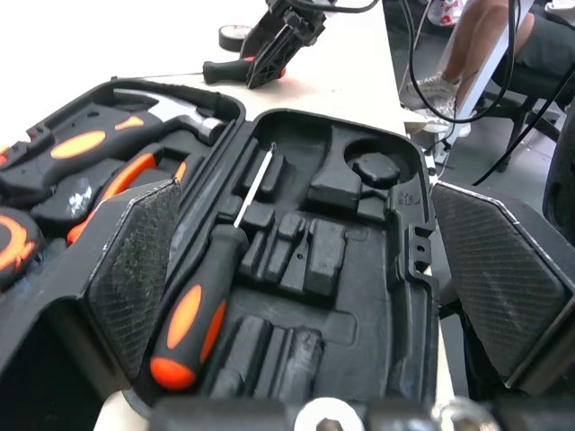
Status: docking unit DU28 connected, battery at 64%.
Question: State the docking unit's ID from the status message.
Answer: DU28

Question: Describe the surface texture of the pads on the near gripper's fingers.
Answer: a fine, repeating textured grid

Question: distance from the hammer at pixel (x=170, y=102) to the surface at (x=259, y=362) in cm? Digits only.
Answer: 22.7

Question: Between the stored screwdriver at pixel (x=207, y=296) and the hammer at pixel (x=170, y=102), which is further from where the shot was taken?
Answer: hammer

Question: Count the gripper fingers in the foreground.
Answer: two

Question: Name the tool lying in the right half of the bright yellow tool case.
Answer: a screwdriver, but the case is black

